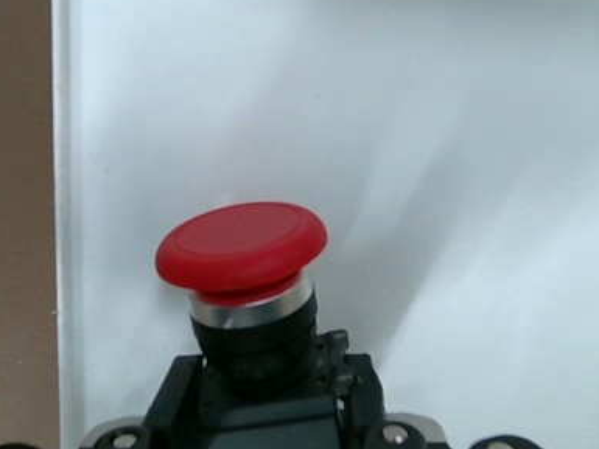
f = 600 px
Q1. Could a parallel gripper set to 2 in close around the red button @ <240, 254>? True or false?
A1. true

Q2. Tell me the distance from the viewpoint to the red button @ <240, 254>. (in inches)
A2. about 5.3 in

